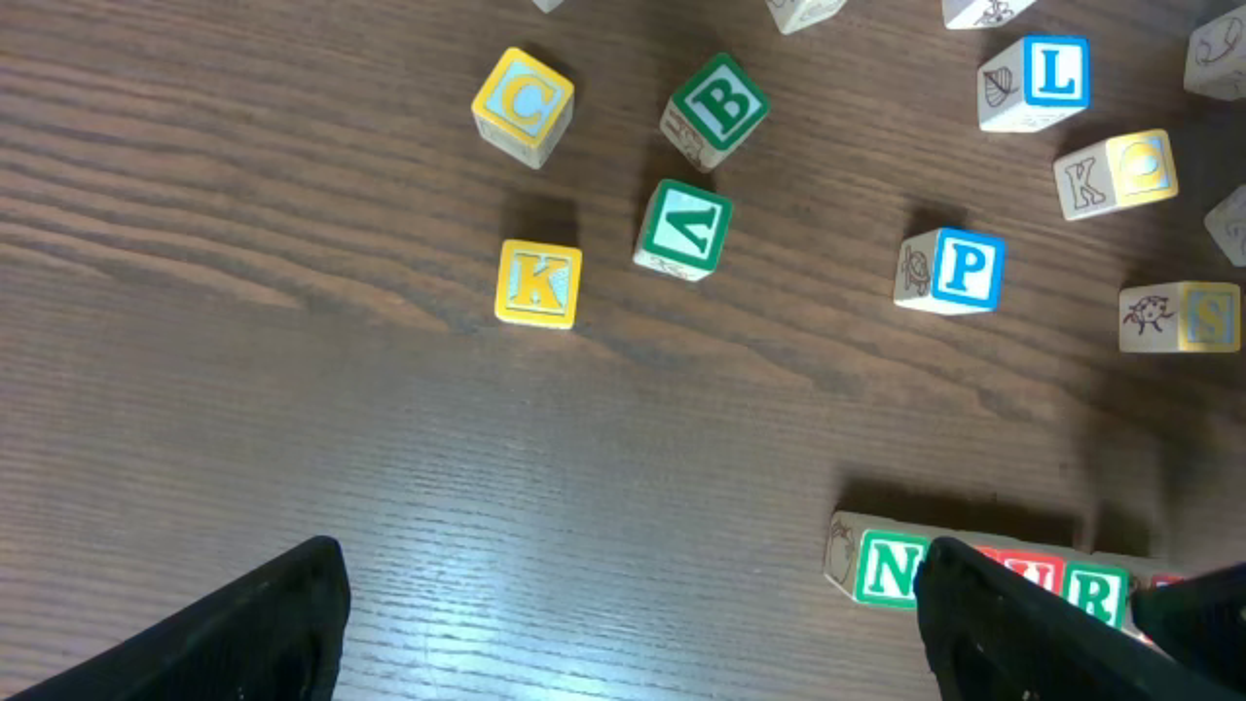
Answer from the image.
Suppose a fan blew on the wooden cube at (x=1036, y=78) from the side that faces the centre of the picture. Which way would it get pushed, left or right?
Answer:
right
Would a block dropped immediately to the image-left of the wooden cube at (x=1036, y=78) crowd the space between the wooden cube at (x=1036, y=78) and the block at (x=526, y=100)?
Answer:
yes
